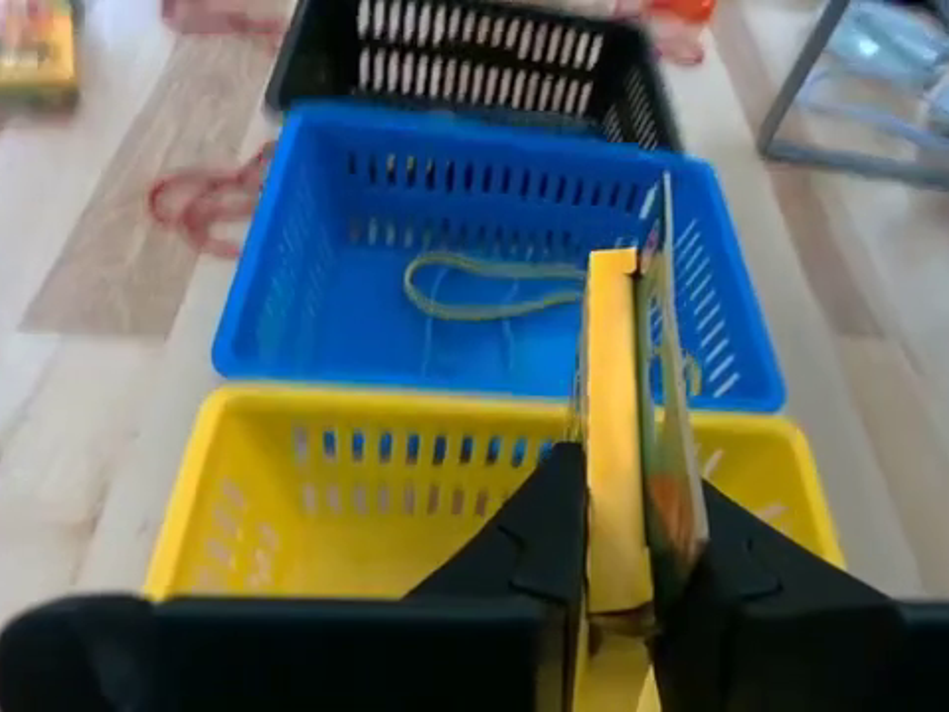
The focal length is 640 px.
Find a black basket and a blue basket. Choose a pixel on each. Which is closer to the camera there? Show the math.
Black basket: pixel (515, 66), depth ~ 31.3 cm
Blue basket: pixel (396, 186), depth ~ 23.7 cm
Comparison: 23.7 < 31.3
Answer: blue basket
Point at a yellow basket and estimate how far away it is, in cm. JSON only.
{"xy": [343, 483], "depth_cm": 17.2}
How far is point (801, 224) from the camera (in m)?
0.33
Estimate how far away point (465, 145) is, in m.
0.23
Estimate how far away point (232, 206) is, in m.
0.26
